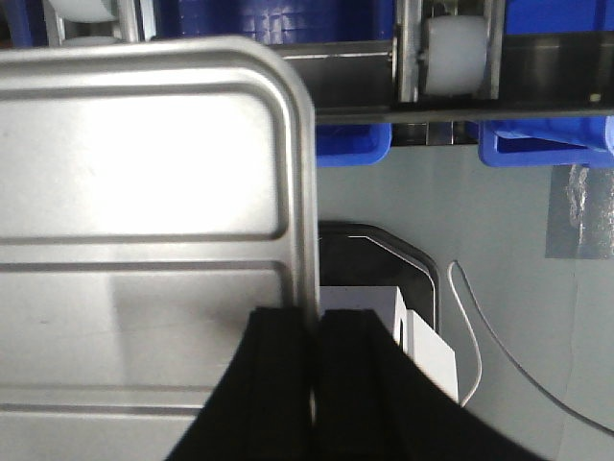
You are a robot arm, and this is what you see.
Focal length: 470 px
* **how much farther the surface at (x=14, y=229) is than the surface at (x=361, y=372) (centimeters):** 3.4
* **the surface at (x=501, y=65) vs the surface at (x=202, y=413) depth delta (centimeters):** 12.2
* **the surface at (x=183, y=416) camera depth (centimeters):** 14.1
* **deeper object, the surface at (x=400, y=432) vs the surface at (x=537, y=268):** surface at (x=537, y=268)
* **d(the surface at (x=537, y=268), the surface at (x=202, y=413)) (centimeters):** 97.5
